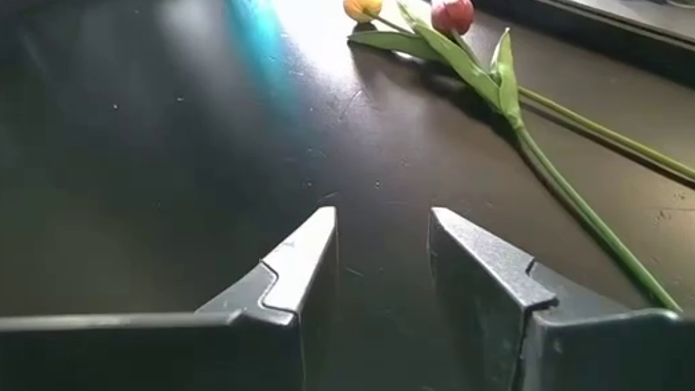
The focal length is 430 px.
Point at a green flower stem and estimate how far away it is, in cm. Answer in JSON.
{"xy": [642, 275], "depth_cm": 18.9}
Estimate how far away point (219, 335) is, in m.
0.035
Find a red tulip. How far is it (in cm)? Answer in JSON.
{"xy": [451, 4], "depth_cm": 33.7}
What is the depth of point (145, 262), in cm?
20.4
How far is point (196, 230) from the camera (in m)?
0.217
